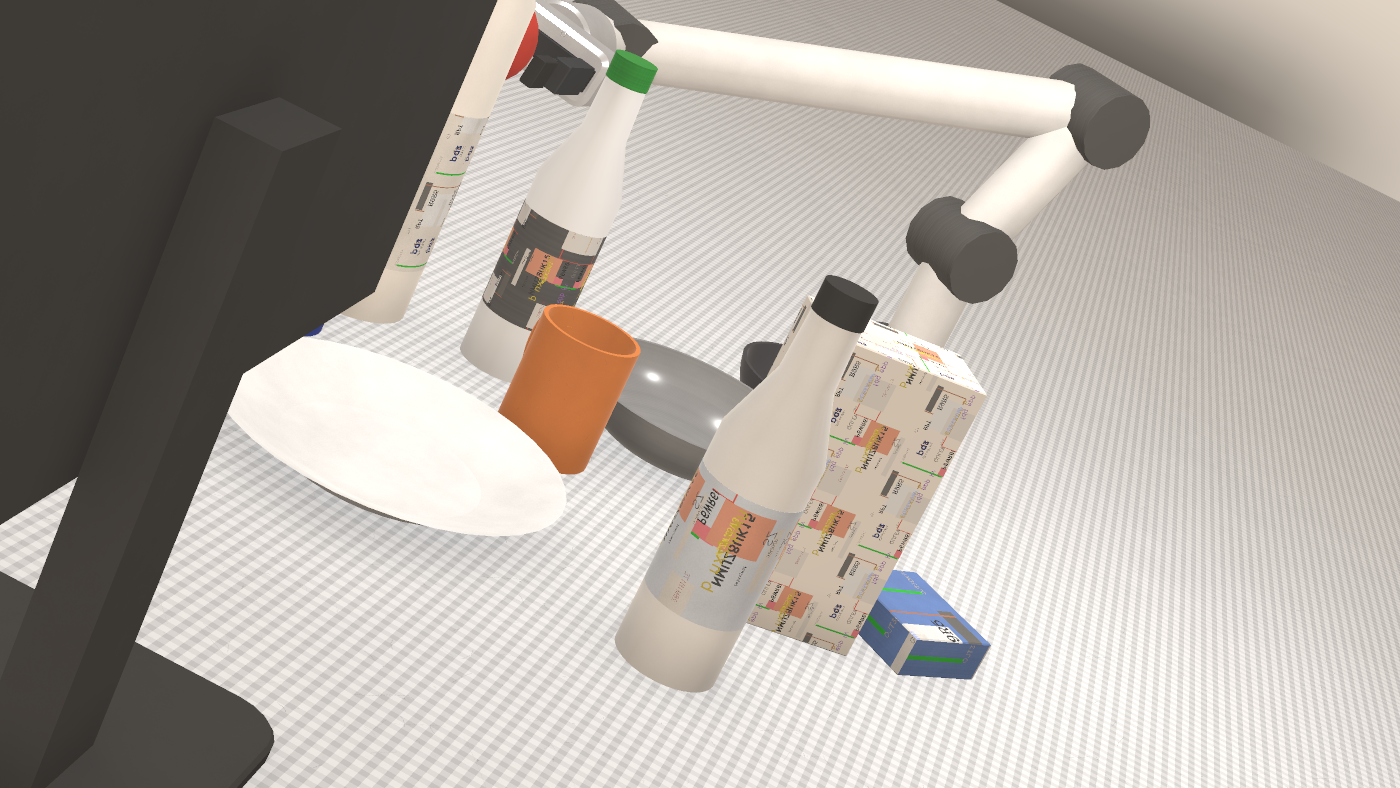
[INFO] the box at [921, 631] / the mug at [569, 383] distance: 0.26 meters.
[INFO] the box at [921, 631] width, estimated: 0.07 meters.
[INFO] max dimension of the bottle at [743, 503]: 0.24 meters.
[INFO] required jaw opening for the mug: 0.06 meters.
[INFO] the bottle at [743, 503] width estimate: 0.06 meters.
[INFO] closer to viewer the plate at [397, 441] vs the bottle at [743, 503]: The bottle.
